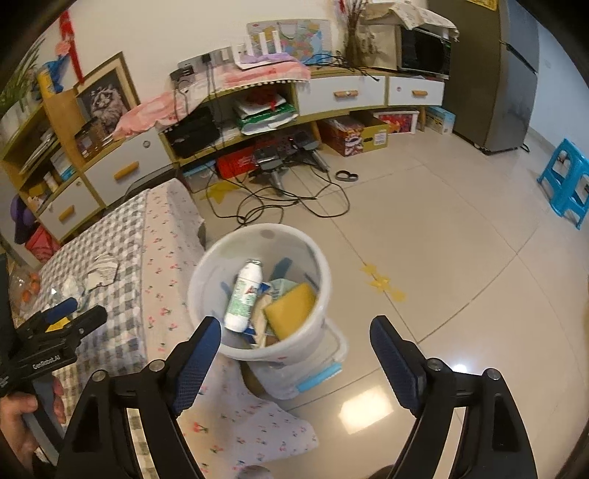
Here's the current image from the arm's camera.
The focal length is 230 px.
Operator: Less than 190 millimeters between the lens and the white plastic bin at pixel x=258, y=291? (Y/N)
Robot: N.
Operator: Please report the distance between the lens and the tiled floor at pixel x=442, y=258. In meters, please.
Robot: 0.599 meters.
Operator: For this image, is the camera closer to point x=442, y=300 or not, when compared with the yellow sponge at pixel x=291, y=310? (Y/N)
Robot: N.
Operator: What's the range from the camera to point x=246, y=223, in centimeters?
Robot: 77.8 centimeters.
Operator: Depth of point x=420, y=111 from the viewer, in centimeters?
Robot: 99.8 centimeters.
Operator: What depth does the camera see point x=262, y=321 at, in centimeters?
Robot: 34.8 centimeters.
